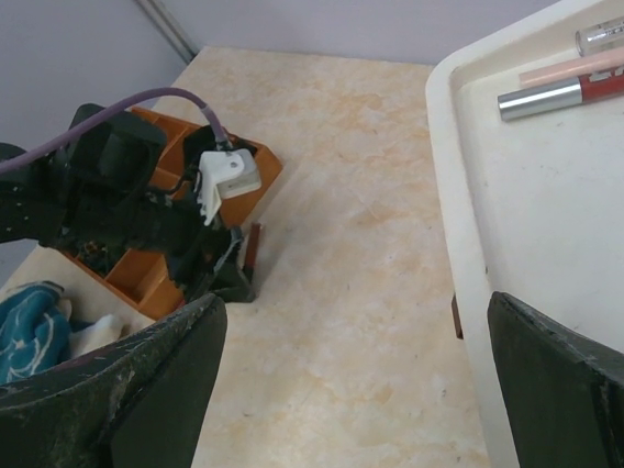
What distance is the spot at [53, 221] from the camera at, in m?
From the lens, the spot at [53, 221] is about 0.401 m away.
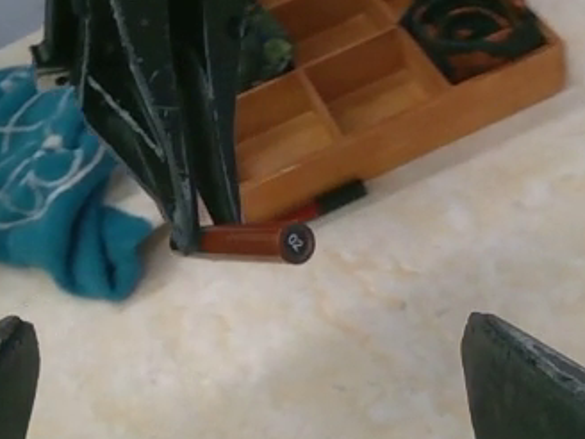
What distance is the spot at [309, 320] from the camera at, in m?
From the lens, the spot at [309, 320] is about 0.522 m away.
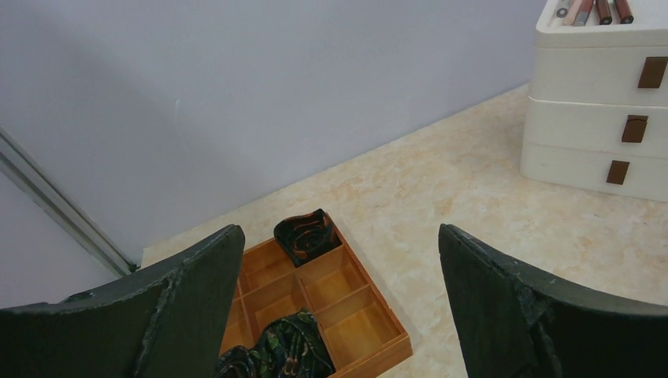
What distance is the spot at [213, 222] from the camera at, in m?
From the lens, the spot at [213, 222] is about 0.726 m away.
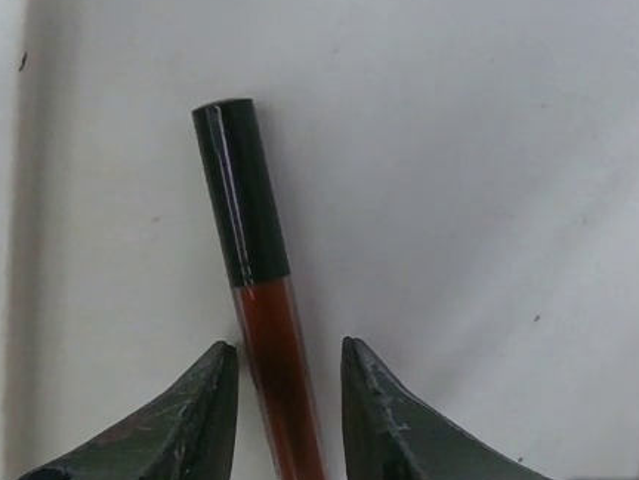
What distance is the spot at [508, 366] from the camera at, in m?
From the lens, the spot at [508, 366] is about 0.167 m away.
